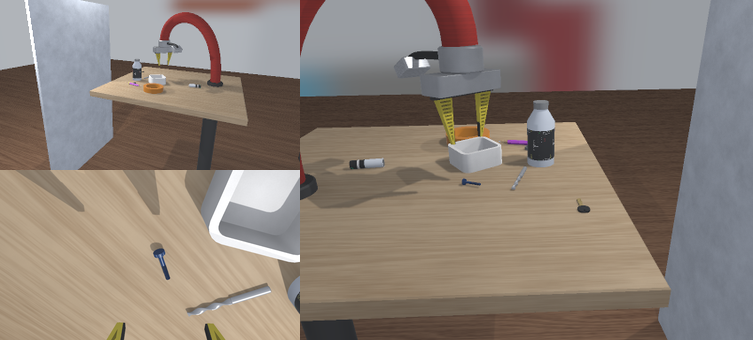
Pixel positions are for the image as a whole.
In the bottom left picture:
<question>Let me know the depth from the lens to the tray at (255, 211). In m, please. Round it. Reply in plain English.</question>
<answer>In camera coordinates, the tray at (255, 211) has a depth of 0.19m.</answer>
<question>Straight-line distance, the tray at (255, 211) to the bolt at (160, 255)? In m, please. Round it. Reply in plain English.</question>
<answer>Going straight from the tray at (255, 211) to the bolt at (160, 255) covers 0.10m.</answer>
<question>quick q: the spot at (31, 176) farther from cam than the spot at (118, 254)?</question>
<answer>no</answer>
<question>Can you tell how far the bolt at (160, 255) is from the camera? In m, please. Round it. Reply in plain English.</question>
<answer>In this image, the depth of the bolt at (160, 255) is roughly 0.21m.</answer>
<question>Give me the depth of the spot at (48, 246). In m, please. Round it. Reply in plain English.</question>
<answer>In this image, the depth of the spot at (48, 246) is roughly 0.22m.</answer>
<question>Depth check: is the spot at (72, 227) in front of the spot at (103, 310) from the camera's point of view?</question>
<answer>yes</answer>
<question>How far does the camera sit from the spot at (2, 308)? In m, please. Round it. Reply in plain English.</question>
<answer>From where the picture was taken, the spot at (2, 308) is about 0.28m away.</answer>
